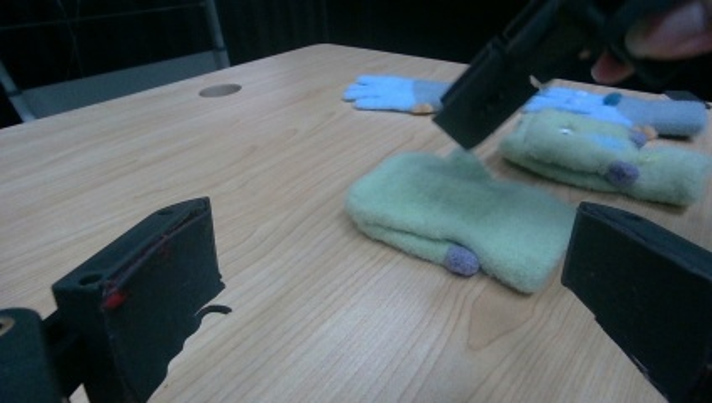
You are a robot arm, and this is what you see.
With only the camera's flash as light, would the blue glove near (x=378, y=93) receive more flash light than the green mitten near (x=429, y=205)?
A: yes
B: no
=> B: no
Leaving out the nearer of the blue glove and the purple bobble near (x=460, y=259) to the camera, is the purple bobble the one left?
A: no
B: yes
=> A: no
